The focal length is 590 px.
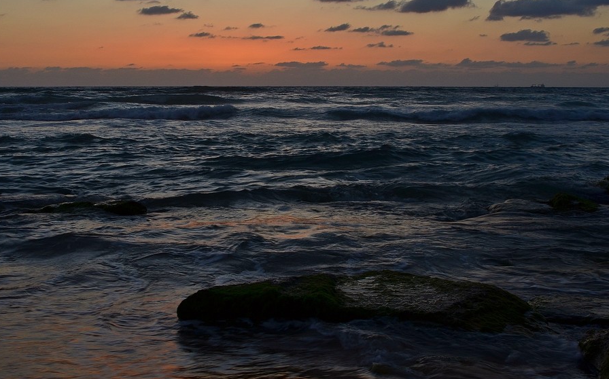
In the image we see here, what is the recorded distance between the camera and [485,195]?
10117 mm

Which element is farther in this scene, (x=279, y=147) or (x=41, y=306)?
(x=279, y=147)

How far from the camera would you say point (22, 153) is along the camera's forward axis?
13.9 m

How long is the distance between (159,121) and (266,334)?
71.9 feet

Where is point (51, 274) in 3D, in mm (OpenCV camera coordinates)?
(-2314, 781, 5278)

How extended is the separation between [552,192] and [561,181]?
2.39ft

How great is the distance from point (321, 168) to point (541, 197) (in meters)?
4.44

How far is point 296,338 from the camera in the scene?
13.2 ft

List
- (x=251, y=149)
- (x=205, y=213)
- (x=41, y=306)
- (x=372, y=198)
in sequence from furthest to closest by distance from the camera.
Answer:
1. (x=251, y=149)
2. (x=372, y=198)
3. (x=205, y=213)
4. (x=41, y=306)

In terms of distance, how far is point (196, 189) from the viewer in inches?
388

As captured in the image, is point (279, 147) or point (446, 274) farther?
point (279, 147)

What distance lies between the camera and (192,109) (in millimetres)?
28923

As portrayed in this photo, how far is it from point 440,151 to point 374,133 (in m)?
4.96

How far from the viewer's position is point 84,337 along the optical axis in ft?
12.6

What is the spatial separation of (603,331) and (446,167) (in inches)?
362

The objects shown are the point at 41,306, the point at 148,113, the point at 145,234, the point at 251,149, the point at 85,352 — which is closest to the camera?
the point at 85,352

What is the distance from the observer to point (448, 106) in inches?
1339

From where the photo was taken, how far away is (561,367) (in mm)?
3652

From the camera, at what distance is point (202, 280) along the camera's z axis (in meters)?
5.35

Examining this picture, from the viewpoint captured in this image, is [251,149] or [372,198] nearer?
[372,198]

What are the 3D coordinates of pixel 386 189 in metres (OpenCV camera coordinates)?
(1.41, -0.01, 10.30)

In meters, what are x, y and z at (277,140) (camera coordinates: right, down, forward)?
(-0.80, -1.43, 17.33)

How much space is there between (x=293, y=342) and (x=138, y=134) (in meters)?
16.5
